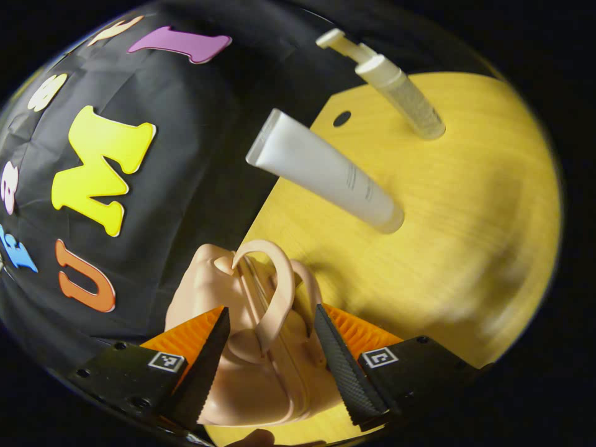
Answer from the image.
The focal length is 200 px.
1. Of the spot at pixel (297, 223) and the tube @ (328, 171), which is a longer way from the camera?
spot at pixel (297, 223)
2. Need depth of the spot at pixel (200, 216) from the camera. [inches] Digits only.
16.1
